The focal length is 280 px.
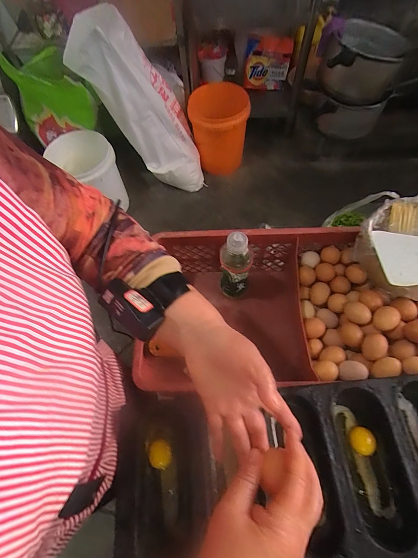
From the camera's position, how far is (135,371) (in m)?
0.499

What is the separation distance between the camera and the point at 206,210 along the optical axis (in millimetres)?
1626

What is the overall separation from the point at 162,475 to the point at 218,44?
1728mm

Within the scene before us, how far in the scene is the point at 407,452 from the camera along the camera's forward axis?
1.265ft

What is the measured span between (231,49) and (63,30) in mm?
816

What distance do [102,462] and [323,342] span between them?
46.7 cm

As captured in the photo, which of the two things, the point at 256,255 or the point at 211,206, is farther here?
the point at 211,206

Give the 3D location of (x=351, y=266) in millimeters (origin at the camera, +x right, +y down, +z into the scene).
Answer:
(316, -28, 628)

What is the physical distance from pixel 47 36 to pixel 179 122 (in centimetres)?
62.0

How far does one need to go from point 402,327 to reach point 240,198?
1182 mm

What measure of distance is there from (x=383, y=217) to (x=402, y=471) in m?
0.425

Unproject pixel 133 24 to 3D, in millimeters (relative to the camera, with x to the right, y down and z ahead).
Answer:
(-314, -1054, 1175)

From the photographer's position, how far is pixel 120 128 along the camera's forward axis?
1307 mm

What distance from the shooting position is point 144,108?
3.914 feet

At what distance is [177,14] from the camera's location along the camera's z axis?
1.119 m

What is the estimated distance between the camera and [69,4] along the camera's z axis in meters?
1.106

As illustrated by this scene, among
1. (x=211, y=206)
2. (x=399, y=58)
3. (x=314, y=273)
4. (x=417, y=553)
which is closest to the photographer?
(x=417, y=553)

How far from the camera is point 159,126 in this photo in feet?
4.180

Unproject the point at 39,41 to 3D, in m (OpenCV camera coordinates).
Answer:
(-0.730, -1.023, 1.222)

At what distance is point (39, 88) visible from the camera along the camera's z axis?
1.085 meters

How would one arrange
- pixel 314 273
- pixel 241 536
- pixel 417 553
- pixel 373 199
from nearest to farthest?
pixel 241 536 < pixel 417 553 < pixel 314 273 < pixel 373 199

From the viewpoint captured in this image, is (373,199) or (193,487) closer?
(193,487)

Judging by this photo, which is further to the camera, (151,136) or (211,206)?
(211,206)
